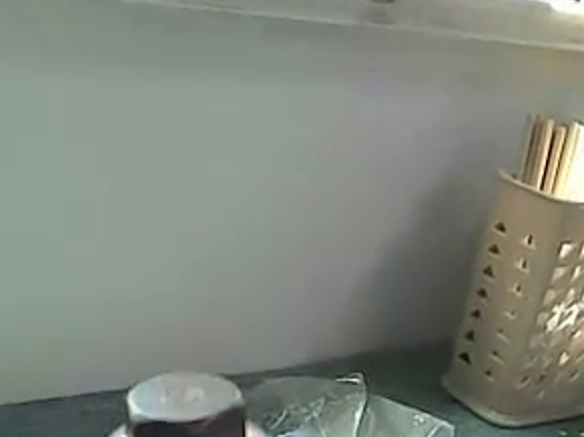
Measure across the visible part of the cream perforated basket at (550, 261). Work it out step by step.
Actual span ≈ 15.4 cm
Edges: (515, 425), (569, 203)
Span in pixels = sqrt((569 - 515)^2 + (425 - 203)^2) = 228 px
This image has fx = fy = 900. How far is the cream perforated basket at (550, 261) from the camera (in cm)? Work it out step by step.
Depth = focal length * actual span / span in pixels = 900 * 15.4 / 228 = 60.8 cm
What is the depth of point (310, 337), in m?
0.648
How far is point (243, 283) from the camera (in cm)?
59.6
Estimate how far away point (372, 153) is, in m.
0.600
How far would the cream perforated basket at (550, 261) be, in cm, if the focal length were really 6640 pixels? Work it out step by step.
Depth = focal length * actual span / span in pixels = 6640 * 15.4 / 228 = 448.5 cm
